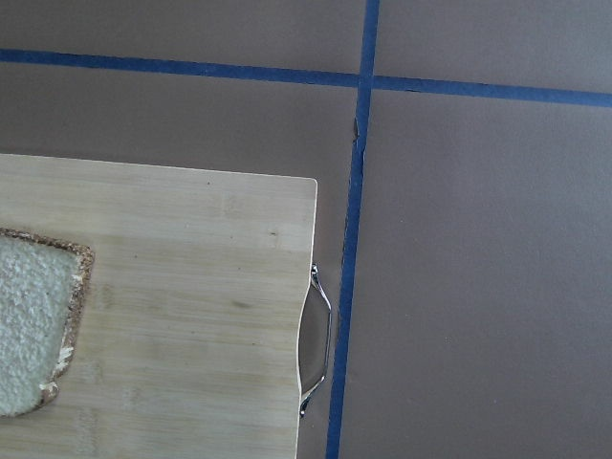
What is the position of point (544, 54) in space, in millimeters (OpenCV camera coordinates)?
(182, -134, 339)

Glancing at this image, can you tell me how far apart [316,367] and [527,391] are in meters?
0.16

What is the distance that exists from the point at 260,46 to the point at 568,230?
10.94 inches

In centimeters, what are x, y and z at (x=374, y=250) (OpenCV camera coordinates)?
(5.2, 1.7, 34.3)

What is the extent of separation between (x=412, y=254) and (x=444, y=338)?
2.74 inches

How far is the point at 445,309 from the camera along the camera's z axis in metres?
0.34

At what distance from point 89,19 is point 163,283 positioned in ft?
0.71

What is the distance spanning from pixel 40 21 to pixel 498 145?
37.3 cm

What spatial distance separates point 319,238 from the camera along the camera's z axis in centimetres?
34.4

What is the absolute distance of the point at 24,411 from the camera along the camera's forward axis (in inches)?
12.95

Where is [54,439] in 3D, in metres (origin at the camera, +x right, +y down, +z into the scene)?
(-0.194, 0.162, 0.337)

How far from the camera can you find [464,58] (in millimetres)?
340

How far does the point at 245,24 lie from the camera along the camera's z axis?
0.34 meters

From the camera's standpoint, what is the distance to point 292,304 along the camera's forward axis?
0.33m

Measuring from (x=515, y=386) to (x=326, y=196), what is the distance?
208 millimetres

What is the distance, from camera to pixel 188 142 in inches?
13.66

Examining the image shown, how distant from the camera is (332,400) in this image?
13.54 inches

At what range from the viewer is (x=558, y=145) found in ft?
1.11
